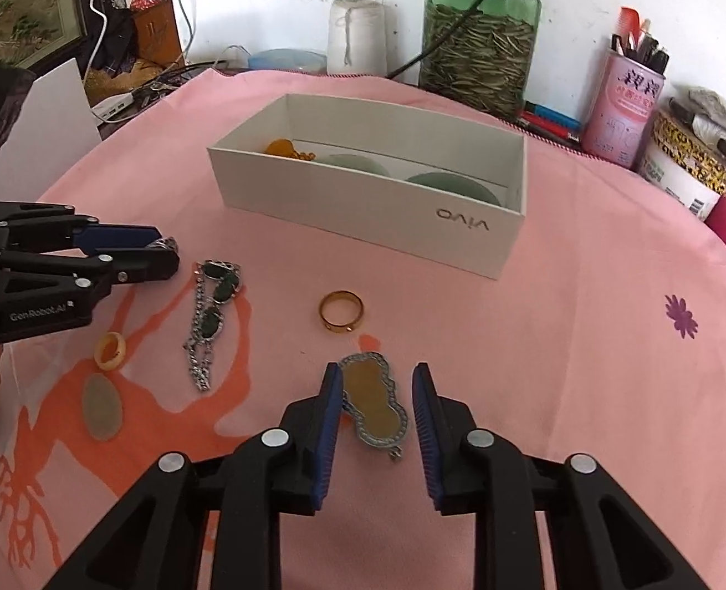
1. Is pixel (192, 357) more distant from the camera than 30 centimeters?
no
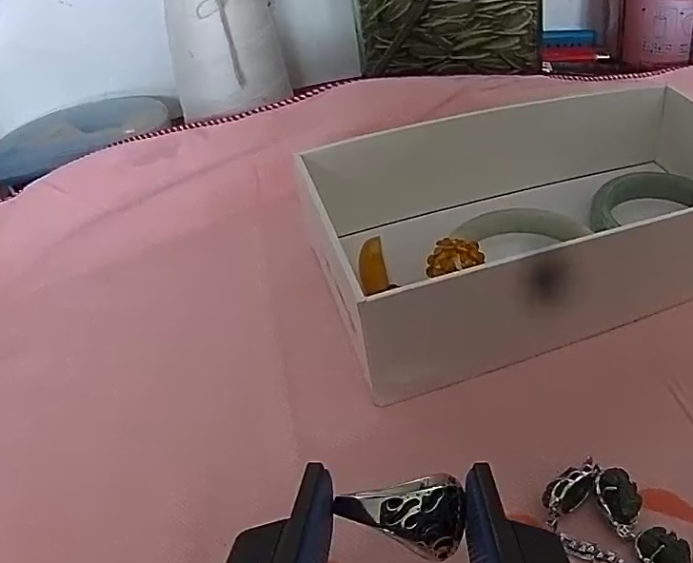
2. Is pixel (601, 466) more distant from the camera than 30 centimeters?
no
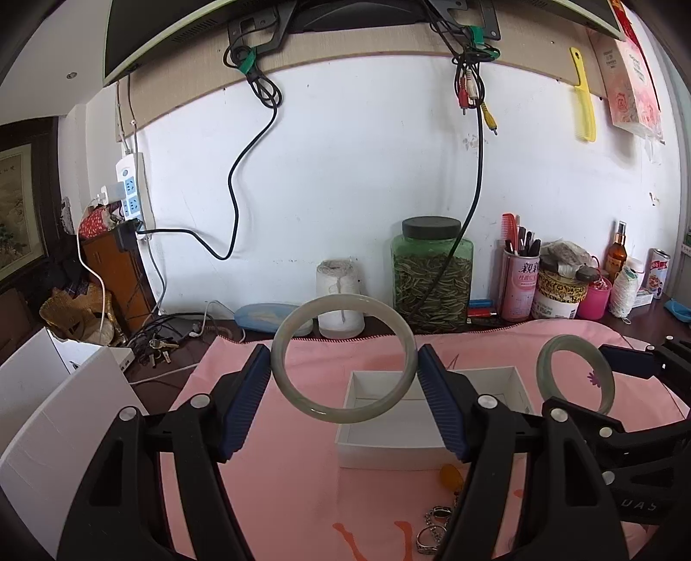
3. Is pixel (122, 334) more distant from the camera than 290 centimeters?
no
